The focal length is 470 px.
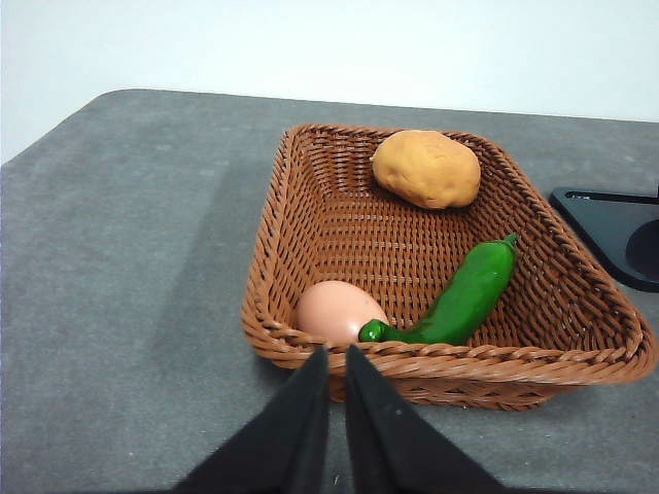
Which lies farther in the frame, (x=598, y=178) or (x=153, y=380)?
(x=598, y=178)

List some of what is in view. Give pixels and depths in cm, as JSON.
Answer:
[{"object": "orange-yellow fruit", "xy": [427, 170], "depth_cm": 37.7}, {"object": "pale egg", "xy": [340, 312], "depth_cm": 24.1}, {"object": "green pepper", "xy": [458, 298], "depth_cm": 27.2}, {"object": "wicker basket", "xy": [310, 197], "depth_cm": 39.1}]

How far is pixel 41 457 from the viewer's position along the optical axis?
0.703ft

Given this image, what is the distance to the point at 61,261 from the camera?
338 mm

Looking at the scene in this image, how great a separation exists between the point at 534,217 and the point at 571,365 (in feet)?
0.47

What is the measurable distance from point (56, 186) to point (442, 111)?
0.53 m

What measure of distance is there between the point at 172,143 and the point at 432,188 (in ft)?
1.03

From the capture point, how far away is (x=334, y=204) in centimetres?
41.9

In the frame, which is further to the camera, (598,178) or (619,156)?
(619,156)

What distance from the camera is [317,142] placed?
428mm

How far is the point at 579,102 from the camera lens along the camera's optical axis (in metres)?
0.74

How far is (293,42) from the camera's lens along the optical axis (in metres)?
0.68

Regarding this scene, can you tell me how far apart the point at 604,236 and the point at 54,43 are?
0.73 metres

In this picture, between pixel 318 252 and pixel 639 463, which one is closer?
pixel 639 463

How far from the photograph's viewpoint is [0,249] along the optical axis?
345 mm

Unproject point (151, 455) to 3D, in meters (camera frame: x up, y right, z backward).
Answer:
(-0.097, -0.087, -0.220)

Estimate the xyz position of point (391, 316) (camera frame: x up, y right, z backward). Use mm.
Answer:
(-44, 35, -299)

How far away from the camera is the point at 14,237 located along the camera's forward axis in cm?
35.9
